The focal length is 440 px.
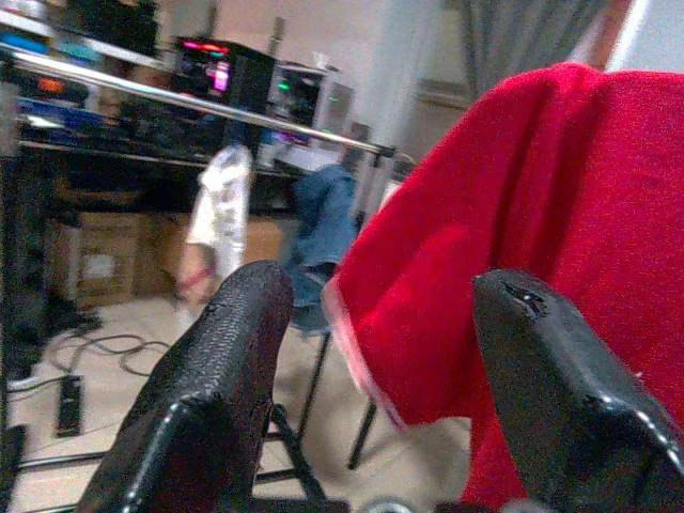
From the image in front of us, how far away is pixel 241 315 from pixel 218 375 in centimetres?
1.3

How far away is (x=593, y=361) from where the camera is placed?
6.3 centimetres

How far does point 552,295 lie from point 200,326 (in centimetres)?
6.2

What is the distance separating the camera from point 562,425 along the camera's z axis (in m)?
0.063

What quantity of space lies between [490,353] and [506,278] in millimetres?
16

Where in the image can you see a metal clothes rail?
[214, 108]

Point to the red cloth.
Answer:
(555, 192)

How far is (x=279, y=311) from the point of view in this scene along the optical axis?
0.088 m

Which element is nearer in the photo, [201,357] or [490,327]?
[201,357]

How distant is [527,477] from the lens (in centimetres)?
7.2

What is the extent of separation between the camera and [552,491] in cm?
6.5

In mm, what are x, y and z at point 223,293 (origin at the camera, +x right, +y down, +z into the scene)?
(-22, 7, 80)

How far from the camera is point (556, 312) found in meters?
0.073

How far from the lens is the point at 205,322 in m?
0.071

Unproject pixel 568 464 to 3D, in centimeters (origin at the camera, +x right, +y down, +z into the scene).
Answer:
(3.2, 3.0, 6.2)

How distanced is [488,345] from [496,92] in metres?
0.158

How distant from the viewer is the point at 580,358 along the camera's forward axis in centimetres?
6.3

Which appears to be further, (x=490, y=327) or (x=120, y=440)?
(x=490, y=327)
